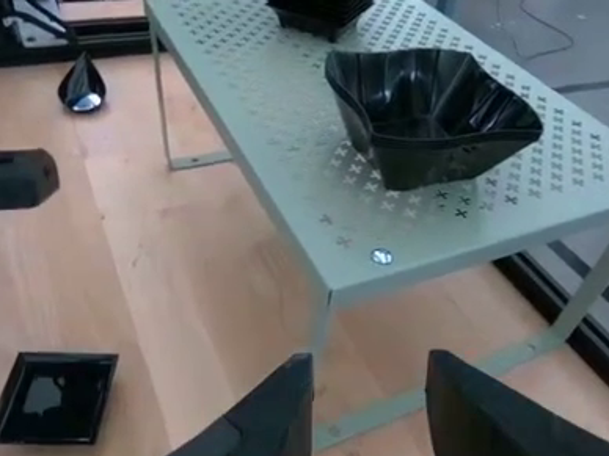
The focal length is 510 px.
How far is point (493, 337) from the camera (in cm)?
39.0
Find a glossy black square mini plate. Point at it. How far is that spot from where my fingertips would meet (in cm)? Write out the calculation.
Where the fingertips would meet: pixel (364, 372), depth ≈ 10.9 cm
Glossy black square mini plate: pixel (54, 398), depth ≈ 31.6 cm
Ahead = object depth − fingertip depth = 31.6 − 10.9 = 20.7 cm
Right of the fingertips ≈ -17.4 cm
Down from the fingertips ≈ 5.2 cm
Distance = √(ahead² + right² + down²) = √(20.7² + (-17.4)² + 5.2²) = 27.5 cm
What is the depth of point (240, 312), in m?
0.382
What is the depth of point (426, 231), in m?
0.233
